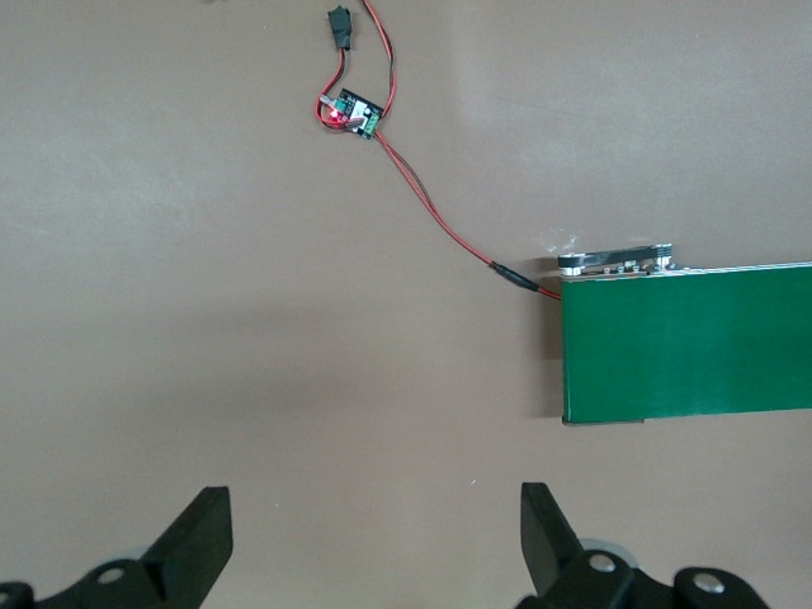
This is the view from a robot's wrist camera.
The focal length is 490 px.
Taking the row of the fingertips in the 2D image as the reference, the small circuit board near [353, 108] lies above it.
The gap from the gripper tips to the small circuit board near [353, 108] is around 45 cm.
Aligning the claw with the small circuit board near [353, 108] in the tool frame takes 5 cm to the left and 24 cm up.
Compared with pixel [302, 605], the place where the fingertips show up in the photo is higher.
